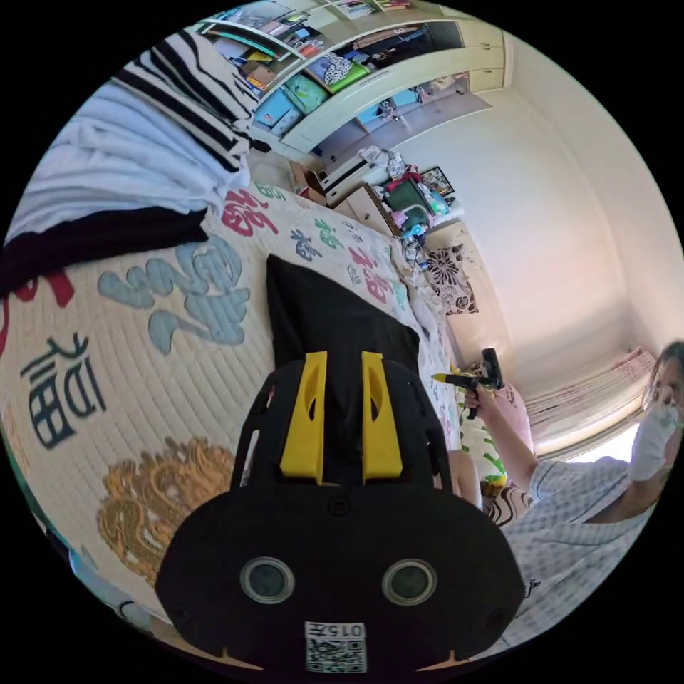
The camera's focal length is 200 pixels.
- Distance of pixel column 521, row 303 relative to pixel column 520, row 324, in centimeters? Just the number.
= 22
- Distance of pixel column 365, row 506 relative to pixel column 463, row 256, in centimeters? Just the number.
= 207
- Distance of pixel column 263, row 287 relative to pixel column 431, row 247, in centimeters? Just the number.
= 171
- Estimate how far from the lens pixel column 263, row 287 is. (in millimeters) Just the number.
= 252
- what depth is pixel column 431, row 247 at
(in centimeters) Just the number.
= 151
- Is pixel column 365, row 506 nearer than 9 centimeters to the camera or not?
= yes
